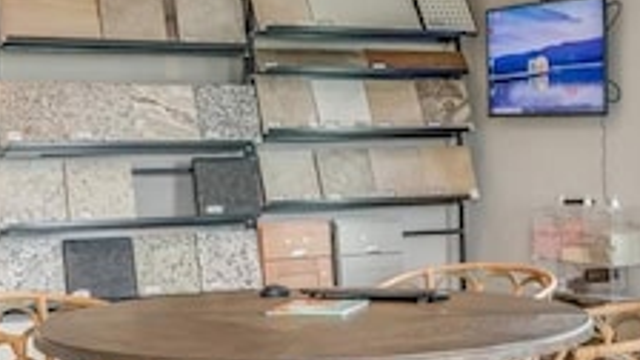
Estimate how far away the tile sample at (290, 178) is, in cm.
564.5
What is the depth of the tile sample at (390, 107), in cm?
591.8
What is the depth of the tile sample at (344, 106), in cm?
579.7
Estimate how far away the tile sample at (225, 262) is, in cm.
538.3
